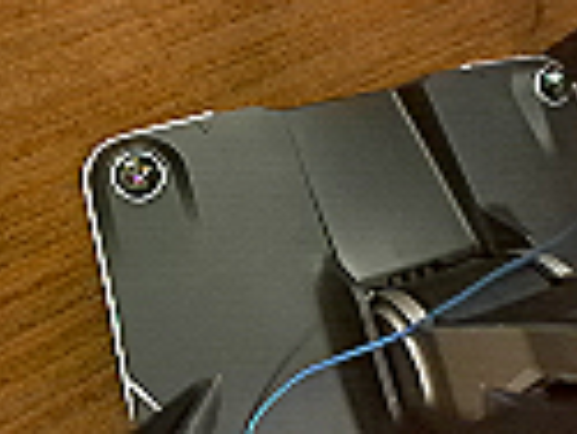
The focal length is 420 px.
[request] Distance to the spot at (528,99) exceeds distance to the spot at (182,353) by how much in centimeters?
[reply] The spot at (528,99) is 16.6 cm farther back.
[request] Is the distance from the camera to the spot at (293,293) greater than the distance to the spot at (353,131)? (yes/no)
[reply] No
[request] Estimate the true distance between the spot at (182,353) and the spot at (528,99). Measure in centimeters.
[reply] Roughly 53.5 cm in a straight line.
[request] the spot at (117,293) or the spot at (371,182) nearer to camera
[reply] The spot at (117,293).
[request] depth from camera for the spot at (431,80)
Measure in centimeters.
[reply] Approximately 54.6 cm.
